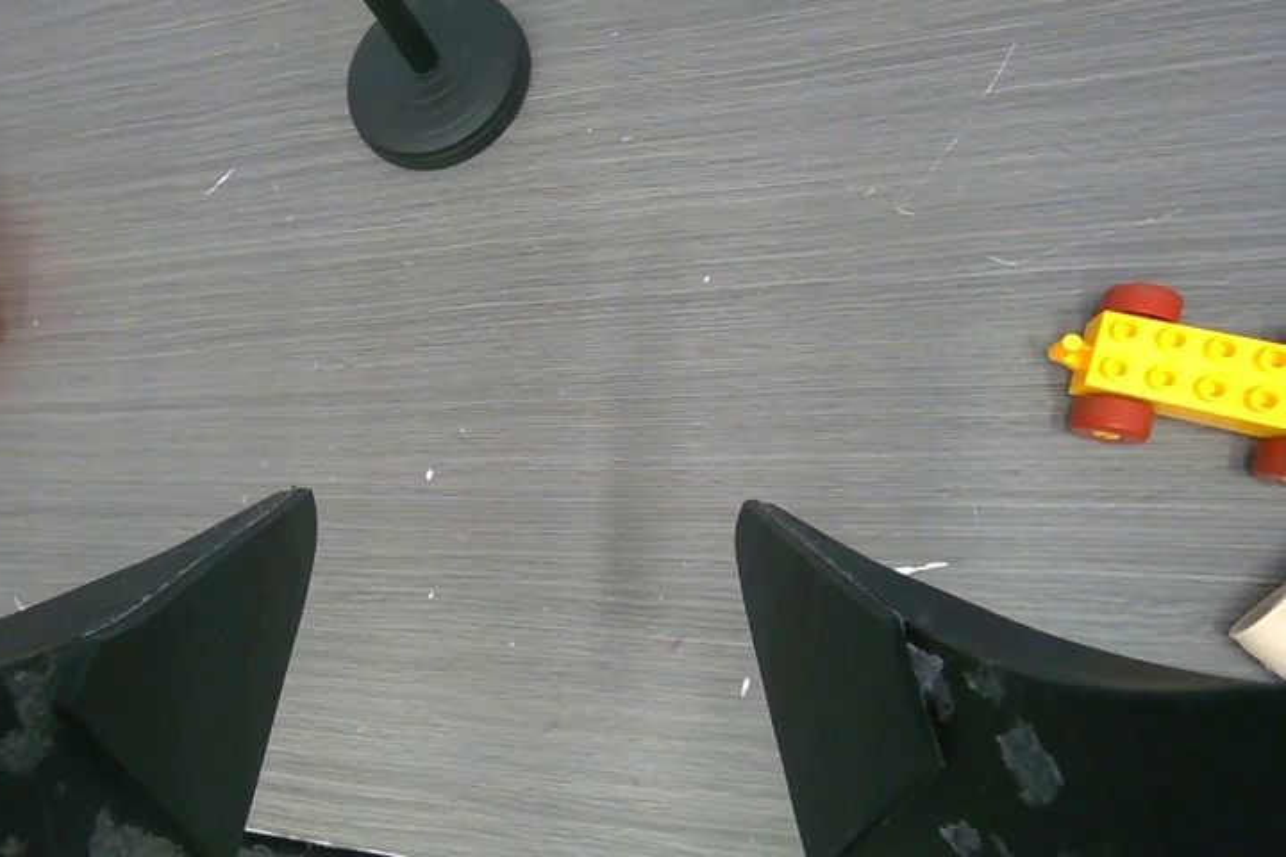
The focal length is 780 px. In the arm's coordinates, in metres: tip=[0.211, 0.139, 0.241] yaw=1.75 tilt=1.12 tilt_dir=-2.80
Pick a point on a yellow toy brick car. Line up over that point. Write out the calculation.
Yellow toy brick car: at (1151, 366)
Going straight down, the gripper lands at: (681, 564)
Gap right in the picture ≈ 0.189 m
Gap up in the picture ≈ 0.073 m
Picture right, in the arm's axes = (cos(yaw), sin(yaw)) = (cos(1.75), sin(1.75)) = (-0.178, 0.984)
Picture up, in the arm's axes = (-sin(yaw), cos(yaw)) = (-0.984, -0.178)
Move = gap right * picture right + gap up * picture up = 0.189 * (-0.178, 0.984) + 0.073 * (-0.984, -0.178) = (-0.105, 0.173) m
Goal = tip + move = (0.211, 0.139) + (-0.105, 0.173) = (0.106, 0.312) m
Distance to move = sqrt((-0.105)^2 + 0.173^2) = 0.202 m
Lined up already (within 0.02 m)? 0.202 >= 0.02, so no
